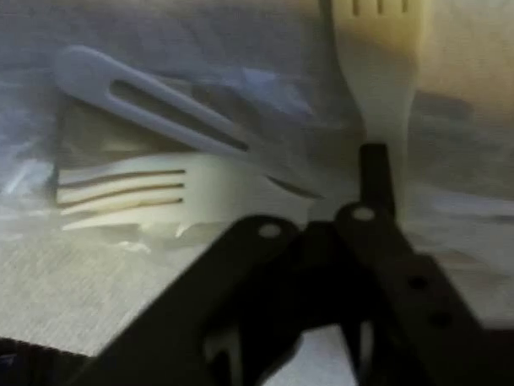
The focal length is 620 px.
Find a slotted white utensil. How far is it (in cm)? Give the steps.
Position in the image: (185, 188)
Endpoints: (56, 200), (292, 187)
Size in the image = sqrt((292 - 56)^2 + (200 - 187)^2) = 236 px
Real size ≈ 5.6 cm
Depth = focal length * real size / size in the image = 620 * 5.6 / 236 = 14.7 cm
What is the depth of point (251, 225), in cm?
11.9
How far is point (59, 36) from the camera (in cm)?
12.9
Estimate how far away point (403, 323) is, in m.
0.087
